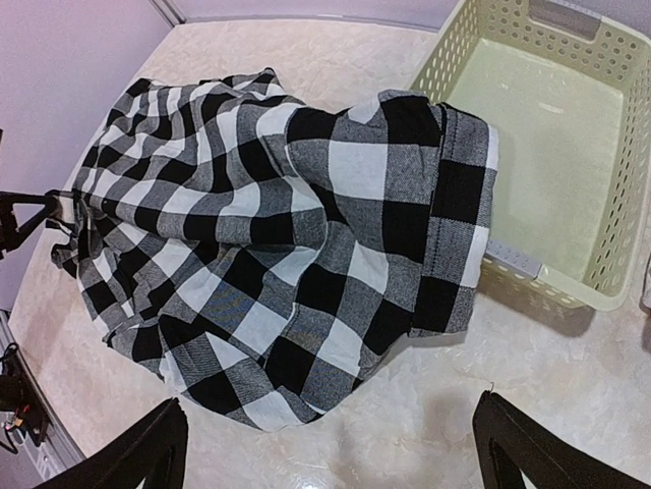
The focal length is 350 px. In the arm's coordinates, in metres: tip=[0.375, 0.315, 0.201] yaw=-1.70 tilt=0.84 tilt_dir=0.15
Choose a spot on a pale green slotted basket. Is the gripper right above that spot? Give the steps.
Pale green slotted basket: at (554, 73)
Spot straight below the gripper: (399, 386)
Error right in the picture ≈ 0.219 m
Error up in the picture ≈ 0.299 m
Picture right, in the arm's axes = (cos(yaw), sin(yaw)) = (cos(-1.70), sin(-1.70)) = (-0.129, -0.992)
Picture up, in the arm's axes = (-sin(yaw), cos(yaw)) = (0.992, -0.129)
Move = error right × picture right + error up × picture up = 0.219 × (-0.129, -0.992) + 0.299 × (0.992, -0.129) = (0.268, -0.256) m
Target = tip + move = (0.375, 0.315) + (0.268, -0.256) = (0.643, 0.059) m
Distance to move = √(0.268² + (-0.256)²) = 0.371 m
Lined up (within 0.02 m)? 0.371 ≥ 0.02, so no
